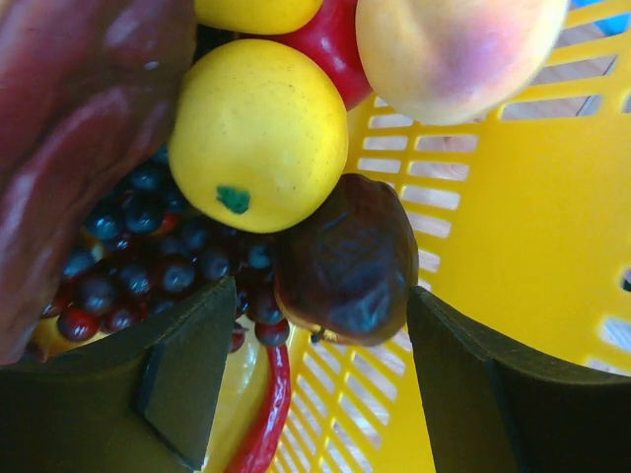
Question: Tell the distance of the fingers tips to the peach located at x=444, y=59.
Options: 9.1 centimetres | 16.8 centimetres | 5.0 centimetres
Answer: 9.1 centimetres

